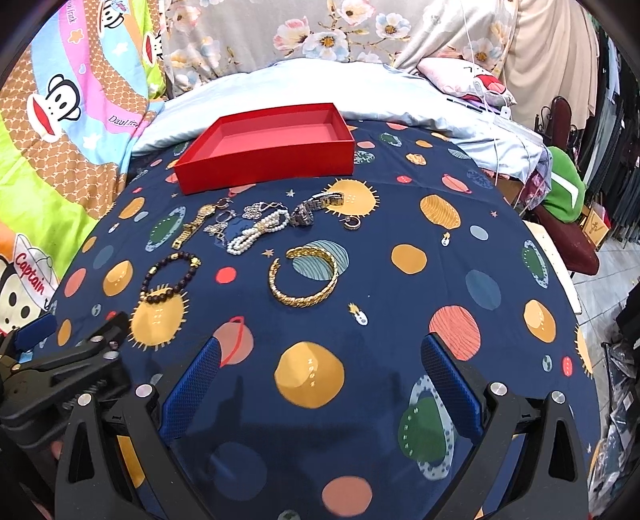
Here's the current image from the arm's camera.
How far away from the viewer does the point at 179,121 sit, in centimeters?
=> 47.1 cm
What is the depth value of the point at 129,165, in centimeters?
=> 42.3 cm
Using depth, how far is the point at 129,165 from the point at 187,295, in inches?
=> 19.2 in
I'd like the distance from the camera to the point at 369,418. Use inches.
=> 5.3 in
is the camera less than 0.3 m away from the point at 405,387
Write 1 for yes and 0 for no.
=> 1
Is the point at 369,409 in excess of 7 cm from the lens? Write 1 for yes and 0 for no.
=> 1
